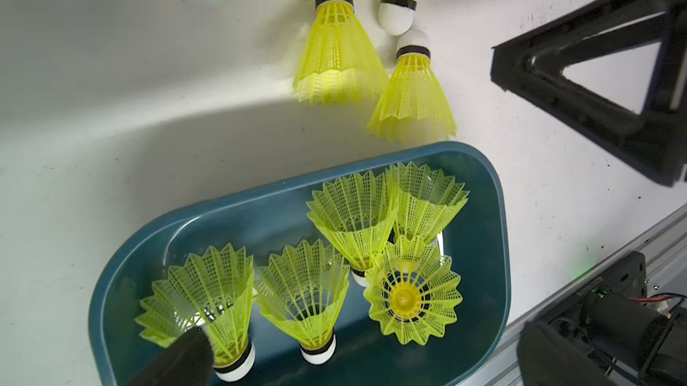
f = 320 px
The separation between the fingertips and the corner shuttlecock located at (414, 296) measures 0.143 meters.
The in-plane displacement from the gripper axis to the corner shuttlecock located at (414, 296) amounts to 0.032 meters to the right and 0.097 meters down.
